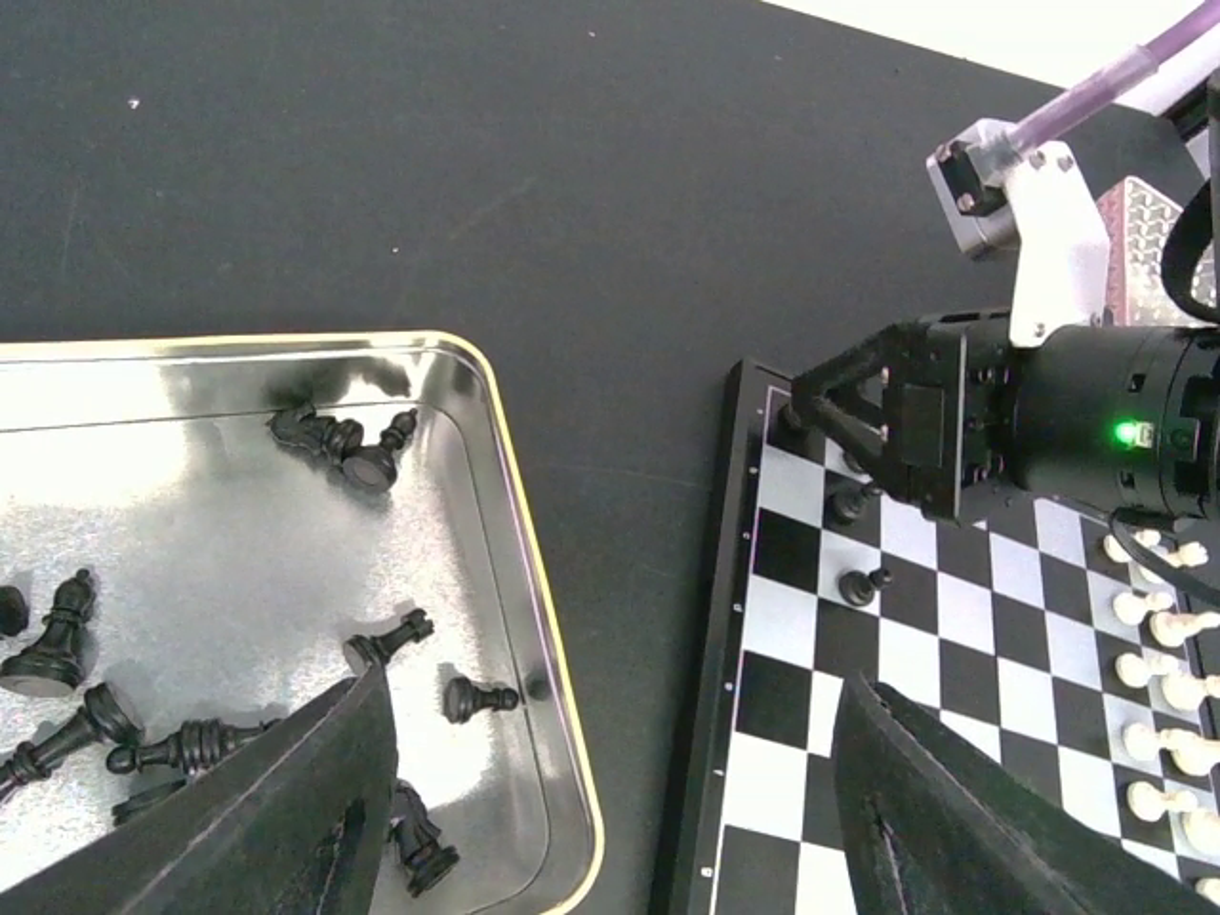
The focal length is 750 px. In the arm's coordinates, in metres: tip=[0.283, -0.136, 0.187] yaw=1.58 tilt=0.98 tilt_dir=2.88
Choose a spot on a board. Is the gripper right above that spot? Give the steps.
Board: at (994, 628)
Where the gripper would land: (418, 795)
Error right in the image ≈ 0.249 m
Error up in the image ≈ 0.078 m
Image right, in the arm's axes = (cos(yaw), sin(yaw)) = (cos(1.58), sin(1.58)) = (-0.009, 1.000)
Image up, in the arm's axes = (-sin(yaw), cos(yaw)) = (-1.000, -0.009)
Move = error right * image right + error up * image up = 0.249 * (-0.009, 1.000) + 0.078 * (-1.000, -0.009) = (-0.080, 0.248) m
Target = tip + move = (0.283, -0.136) + (-0.080, 0.248) = (0.203, 0.112) m
Length of the move = sqrt((-0.080)^2 + 0.248^2) = 0.261 m
Lined up (within 0.02 m)? 0.261 >= 0.02, so no
